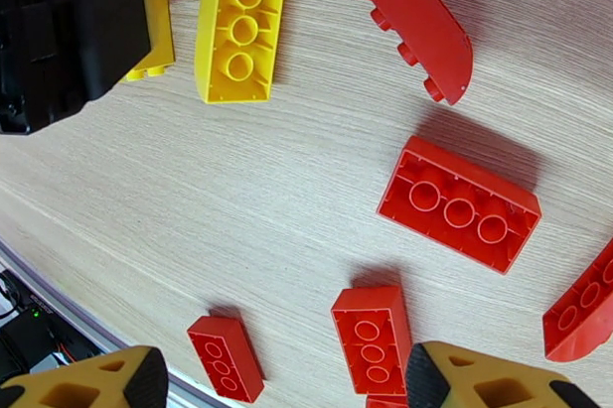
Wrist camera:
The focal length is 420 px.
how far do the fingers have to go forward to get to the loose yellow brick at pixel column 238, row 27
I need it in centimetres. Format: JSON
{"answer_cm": 12.2}
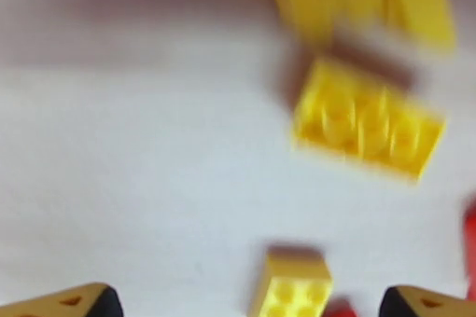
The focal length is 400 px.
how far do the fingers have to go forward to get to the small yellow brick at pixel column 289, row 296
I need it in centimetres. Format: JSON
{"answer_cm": 5.5}
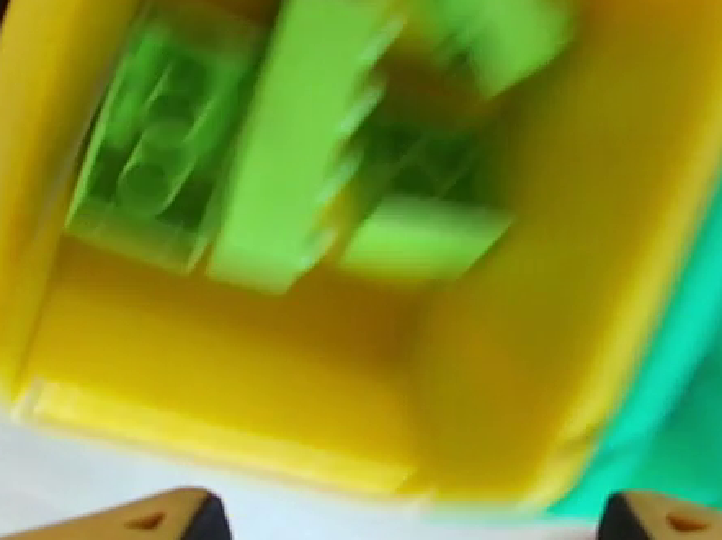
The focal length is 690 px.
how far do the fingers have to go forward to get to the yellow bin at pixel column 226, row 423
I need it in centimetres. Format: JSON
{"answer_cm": 4.7}
